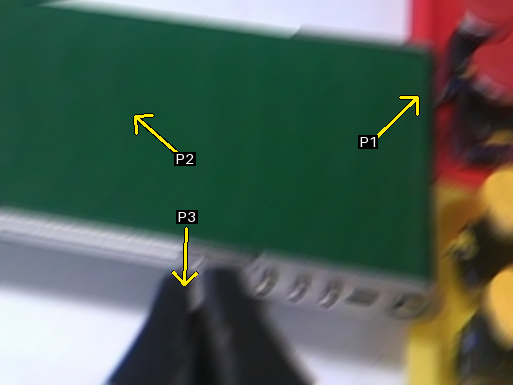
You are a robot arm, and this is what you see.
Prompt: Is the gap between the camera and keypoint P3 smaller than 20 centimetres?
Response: Yep.

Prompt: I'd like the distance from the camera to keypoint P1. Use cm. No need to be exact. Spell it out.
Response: Forty-one centimetres.

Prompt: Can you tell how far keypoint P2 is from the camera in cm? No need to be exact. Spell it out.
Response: Thirty-nine centimetres.

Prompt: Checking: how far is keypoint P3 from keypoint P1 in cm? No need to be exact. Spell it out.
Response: Thirty-two centimetres.

